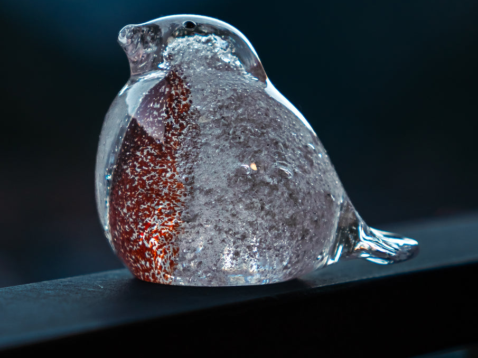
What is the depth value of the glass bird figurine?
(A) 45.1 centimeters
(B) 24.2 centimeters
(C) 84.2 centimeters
B
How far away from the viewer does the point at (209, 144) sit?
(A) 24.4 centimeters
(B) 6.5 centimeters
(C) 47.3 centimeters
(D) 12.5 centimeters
A
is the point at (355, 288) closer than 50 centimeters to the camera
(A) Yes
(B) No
A
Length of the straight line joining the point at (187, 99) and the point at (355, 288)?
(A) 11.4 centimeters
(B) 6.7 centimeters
B
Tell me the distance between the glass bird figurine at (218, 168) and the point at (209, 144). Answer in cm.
0.6 centimeters.
